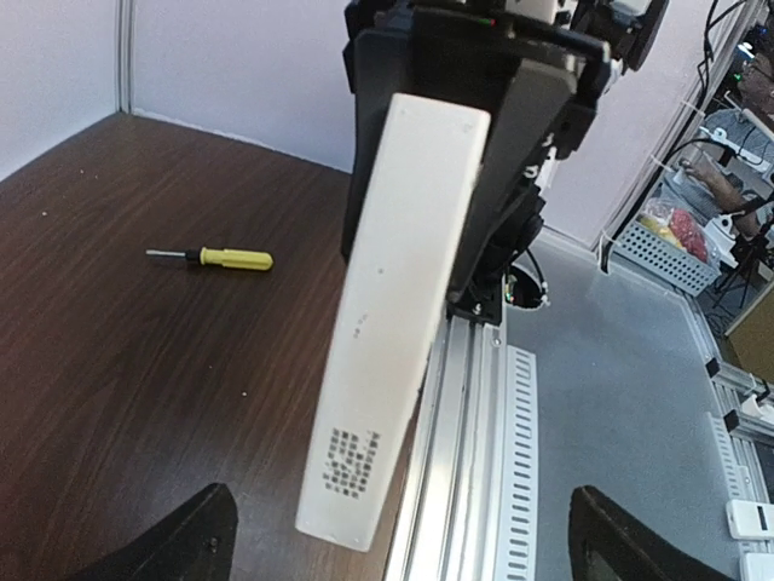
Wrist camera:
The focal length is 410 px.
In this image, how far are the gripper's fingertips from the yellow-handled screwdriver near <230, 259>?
Around 0.392m to the yellow-handled screwdriver near <230, 259>.
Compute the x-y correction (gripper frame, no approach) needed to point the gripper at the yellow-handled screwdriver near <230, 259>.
Go 0.189m left and 0.045m down.
